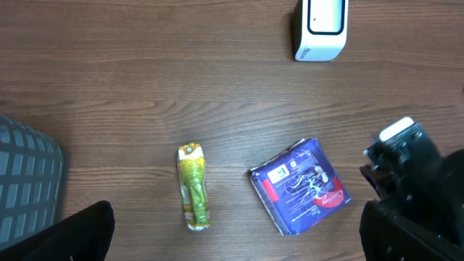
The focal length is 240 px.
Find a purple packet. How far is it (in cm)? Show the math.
Position in the image: (299, 185)
Edge pixels: (279, 154), (319, 221)
Size in pixels = √((319 - 279)² + (221 - 154)²) = 78 px
Actual size ≈ 12.4 cm
Depth = focal length · actual size / size in pixels = 240 · 12.4 / 78 = 38.2 cm
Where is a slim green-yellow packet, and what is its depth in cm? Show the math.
Position in the image: (191, 159)
Edge pixels: (189, 143), (196, 229)
Size in pixels = √((196 - 189)² + (229 - 143)²) = 86 px
Actual size ≈ 13.5 cm
Depth = focal length · actual size / size in pixels = 240 · 13.5 / 86 = 37.7 cm
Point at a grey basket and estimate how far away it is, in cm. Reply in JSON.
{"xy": [34, 162], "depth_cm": 31.3}
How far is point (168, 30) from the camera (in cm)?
47.7
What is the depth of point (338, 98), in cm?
48.5
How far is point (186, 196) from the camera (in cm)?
40.0
